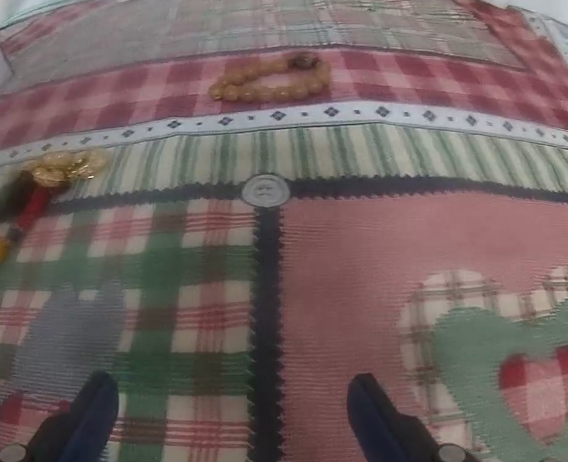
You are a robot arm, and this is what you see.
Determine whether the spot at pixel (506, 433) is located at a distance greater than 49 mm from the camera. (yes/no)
yes
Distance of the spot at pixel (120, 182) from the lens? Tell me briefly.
Estimated at 199 mm.
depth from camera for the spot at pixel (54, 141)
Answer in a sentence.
That's 230 mm.
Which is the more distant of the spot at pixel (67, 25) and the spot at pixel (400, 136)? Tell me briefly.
Probably the spot at pixel (67, 25).
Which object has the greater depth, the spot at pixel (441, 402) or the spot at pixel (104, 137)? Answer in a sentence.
The more distant is the spot at pixel (104, 137).
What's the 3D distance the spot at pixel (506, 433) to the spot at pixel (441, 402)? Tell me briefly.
About 33 mm.
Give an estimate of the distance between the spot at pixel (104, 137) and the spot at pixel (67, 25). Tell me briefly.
Close to 306 mm.
